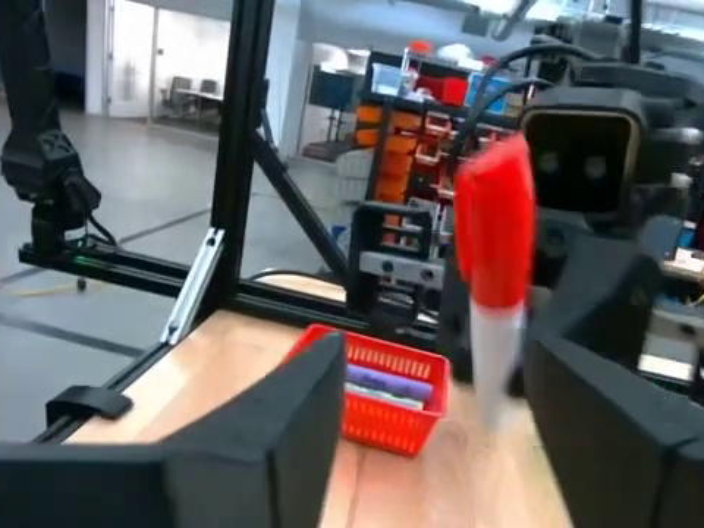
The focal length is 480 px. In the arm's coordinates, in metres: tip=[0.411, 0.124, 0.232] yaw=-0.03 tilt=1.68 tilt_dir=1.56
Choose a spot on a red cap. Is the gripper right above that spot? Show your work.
Red cap: pixel (497, 251)
Going straight down, the gripper lands at: (430, 346)
Offset right in the picture ~ 0.011 m
Offset up in the picture ~ 0.003 m
Picture right, in the arm's axes = (cos(yaw), sin(yaw)) = (cos(-0.03), sin(-0.03)) = (1.000, -0.030)
Picture up, in the arm's axes = (-sin(yaw), cos(yaw)) = (0.030, 1.000)
Move = offset right * picture right + offset up * picture up = 0.011 * (1.000, -0.030) + 0.003 * (0.030, 1.000) = (0.011, 0.003) m
Goal = tip + move = (0.411, 0.124) + (0.011, 0.003) = (0.422, 0.127) m
Length of the move = sqrt(0.011**2 + 0.003**2) = 0.011 m
Lined up (within 0.02 m)? 0.011 < 0.02, so yes
